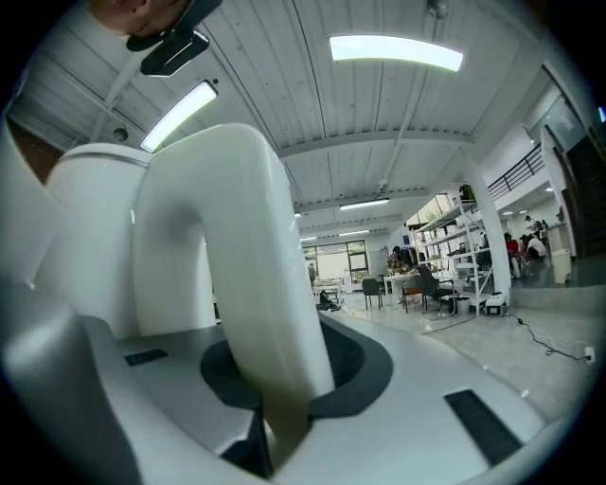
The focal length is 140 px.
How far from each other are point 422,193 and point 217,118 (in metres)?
4.635

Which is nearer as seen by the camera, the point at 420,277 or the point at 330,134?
the point at 330,134

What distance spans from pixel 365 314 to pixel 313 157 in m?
3.443

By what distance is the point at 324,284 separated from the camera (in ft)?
14.837

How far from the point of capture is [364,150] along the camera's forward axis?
2037 mm

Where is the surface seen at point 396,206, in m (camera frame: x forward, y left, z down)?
(3.987, -3.006, -1.069)

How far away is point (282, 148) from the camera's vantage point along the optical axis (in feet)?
6.442

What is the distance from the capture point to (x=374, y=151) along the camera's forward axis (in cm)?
202.9

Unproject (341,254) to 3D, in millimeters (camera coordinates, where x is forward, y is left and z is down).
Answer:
(5417, -1549, 572)

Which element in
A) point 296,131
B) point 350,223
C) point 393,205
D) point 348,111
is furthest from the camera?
point 350,223

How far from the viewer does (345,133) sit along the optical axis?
1.724m

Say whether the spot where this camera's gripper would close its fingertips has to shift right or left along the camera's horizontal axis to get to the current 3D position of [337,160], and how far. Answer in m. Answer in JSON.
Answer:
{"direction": "right", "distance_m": 0.641}

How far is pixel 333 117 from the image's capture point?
1.500m

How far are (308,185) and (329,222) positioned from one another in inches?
90.98

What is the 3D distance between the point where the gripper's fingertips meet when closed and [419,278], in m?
3.370

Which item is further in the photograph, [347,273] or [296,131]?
[347,273]

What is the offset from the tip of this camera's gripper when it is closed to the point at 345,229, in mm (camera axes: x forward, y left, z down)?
(4940, -1590, -415)

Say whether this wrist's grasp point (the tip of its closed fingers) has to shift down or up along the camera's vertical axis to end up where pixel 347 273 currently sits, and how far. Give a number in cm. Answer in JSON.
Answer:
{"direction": "down", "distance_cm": 122.6}

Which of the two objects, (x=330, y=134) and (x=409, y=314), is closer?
(x=330, y=134)

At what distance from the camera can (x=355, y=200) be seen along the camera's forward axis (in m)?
3.527

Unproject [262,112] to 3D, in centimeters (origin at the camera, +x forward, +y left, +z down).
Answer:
(137.4, 47.5, -156.3)

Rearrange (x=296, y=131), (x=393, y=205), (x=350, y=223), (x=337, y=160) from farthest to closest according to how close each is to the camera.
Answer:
(x=350, y=223), (x=393, y=205), (x=337, y=160), (x=296, y=131)

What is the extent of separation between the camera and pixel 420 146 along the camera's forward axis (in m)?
1.782

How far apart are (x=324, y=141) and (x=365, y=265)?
4601 mm

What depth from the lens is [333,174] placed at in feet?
8.726

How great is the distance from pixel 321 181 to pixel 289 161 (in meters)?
0.875

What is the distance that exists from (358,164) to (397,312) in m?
3.188
